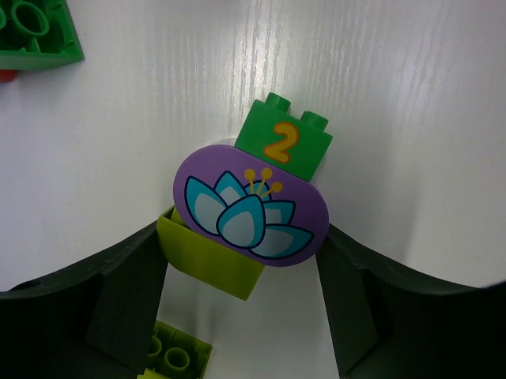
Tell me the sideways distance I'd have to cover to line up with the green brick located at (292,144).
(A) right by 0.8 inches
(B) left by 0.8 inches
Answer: A
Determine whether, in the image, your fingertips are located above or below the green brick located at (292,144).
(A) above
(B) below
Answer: B
